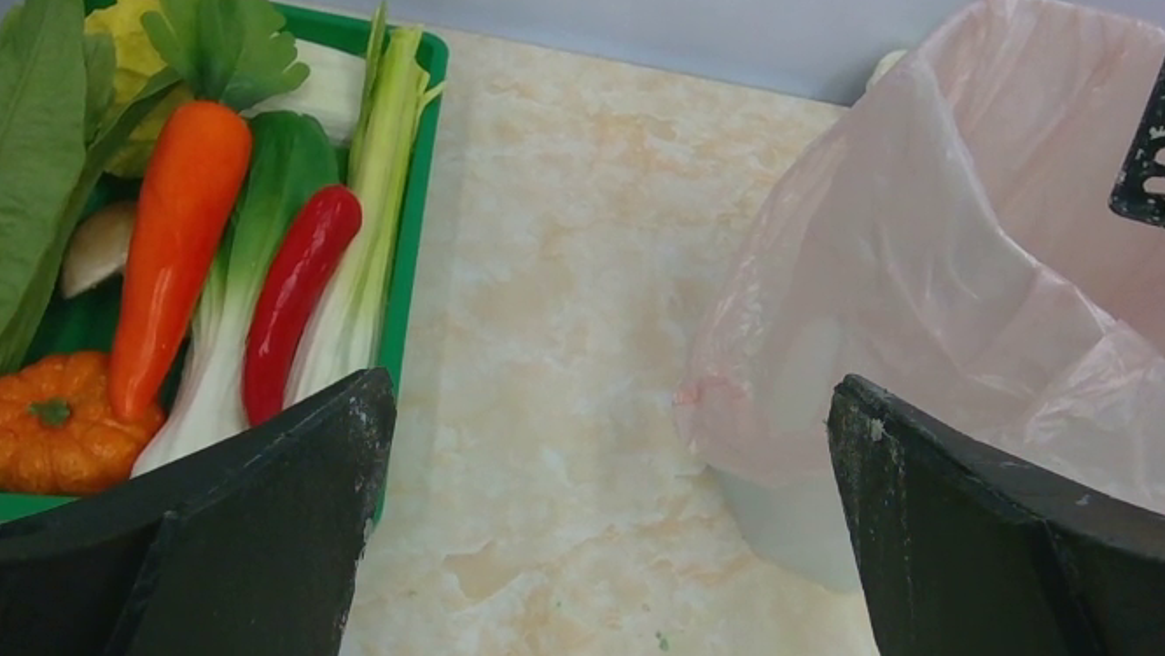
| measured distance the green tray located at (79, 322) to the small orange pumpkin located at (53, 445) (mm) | 97 |
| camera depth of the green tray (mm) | 406 |
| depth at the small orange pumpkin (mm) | 335 |
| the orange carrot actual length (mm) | 167 |
